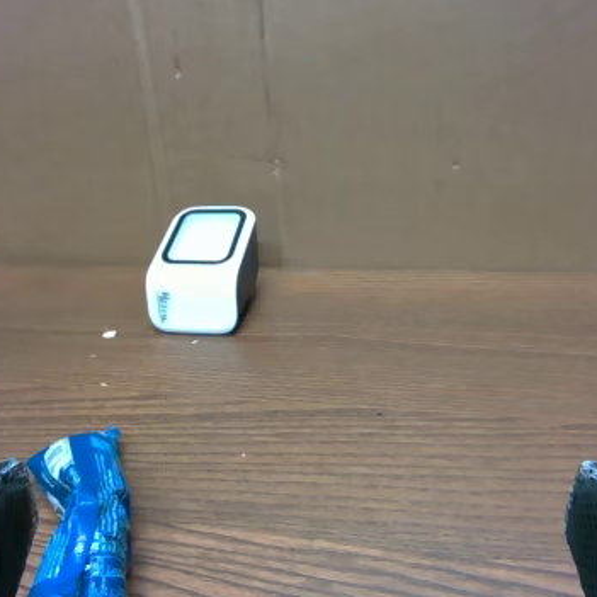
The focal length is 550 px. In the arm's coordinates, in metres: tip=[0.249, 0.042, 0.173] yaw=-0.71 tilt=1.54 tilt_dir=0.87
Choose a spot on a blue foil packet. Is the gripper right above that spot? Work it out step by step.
Blue foil packet: at (77, 466)
Going straight down, the gripper lands: below the image
Gap right in the image ≈ -0.135 m
Gap up in the image ≈ 0.161 m
Image right, in the arm's axes = (cos(yaw), sin(yaw)) = (cos(-0.71), sin(-0.71)) = (0.758, -0.652)
Image up, in the arm's axes = (-sin(yaw), cos(yaw)) = (0.652, 0.758)
Move = gap right × image right + gap up × image up = -0.135 × (0.758, -0.652) + 0.161 × (0.652, 0.758) = (0.003, 0.210) m
Target = tip + move = (0.249, 0.042) + (0.003, 0.210) = (0.252, 0.252) m
Distance to move = √(0.003² + 0.210²) = 0.210 m
Lined up (within 0.02 m)? 0.210 ≥ 0.02, so no
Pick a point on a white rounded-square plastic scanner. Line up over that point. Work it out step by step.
White rounded-square plastic scanner: at (203, 271)
Going straight down, the gripper lands: below the image
Gap right in the image ≈ -0.100 m
Gap up in the image ≈ 0.399 m
Image right, in the arm's axes = (cos(yaw), sin(yaw)) = (cos(-0.71), sin(-0.71)) = (0.758, -0.652)
Image up, in the arm's axes = (-sin(yaw), cos(yaw)) = (0.652, 0.758)
Move = gap right × image right + gap up × image up = -0.100 × (0.758, -0.652) + 0.399 × (0.652, 0.758) = (0.184, 0.368) m
Target = tip + move = (0.249, 0.042) + (0.184, 0.368) = (0.433, 0.410) m
Distance to move = √(0.184² + 0.368²) = 0.411 m
Already lined up (within 0.02 m)? 0.411 ≥ 0.02, so no
